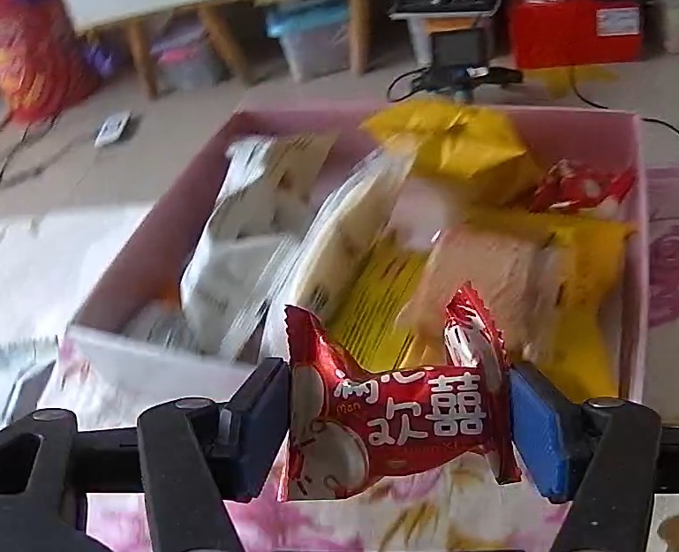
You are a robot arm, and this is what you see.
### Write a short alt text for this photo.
Gripper holding a red wrapped treat by a snack box

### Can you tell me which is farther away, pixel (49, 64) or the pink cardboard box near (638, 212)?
pixel (49, 64)

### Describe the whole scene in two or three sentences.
A gripper holds a small red wrapped item with white Chinese characters in front of an open pink box filled with packets in yellow, white and clear wrapping. The box rests on a floral-patterned surface. Behind it, storage containers, cables and wooden furniture legs can be seen on the floor.

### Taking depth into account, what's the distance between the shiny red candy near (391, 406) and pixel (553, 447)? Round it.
4 centimeters

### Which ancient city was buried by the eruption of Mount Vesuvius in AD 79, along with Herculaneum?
Pompeii

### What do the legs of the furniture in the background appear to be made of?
They appear to be made of wood.

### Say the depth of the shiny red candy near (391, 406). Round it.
13 centimeters

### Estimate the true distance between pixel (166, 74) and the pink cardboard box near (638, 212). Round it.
117 centimeters

